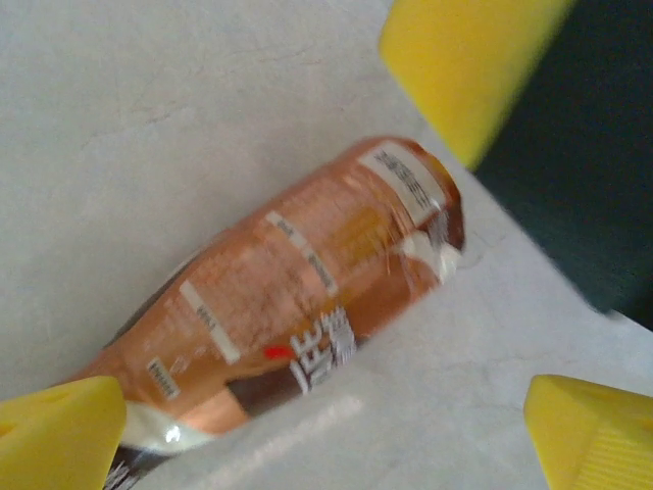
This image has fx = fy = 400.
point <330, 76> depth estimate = 18.2 centimetres.
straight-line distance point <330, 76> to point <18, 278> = 14.4 centimetres.
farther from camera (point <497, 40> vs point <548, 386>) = Point <548, 386>.
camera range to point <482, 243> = 22.6 centimetres.
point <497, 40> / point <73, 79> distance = 13.4 centimetres.
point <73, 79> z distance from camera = 13.3 centimetres.
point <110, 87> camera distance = 13.8 centimetres.
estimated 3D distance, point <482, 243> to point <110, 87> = 19.4 centimetres.
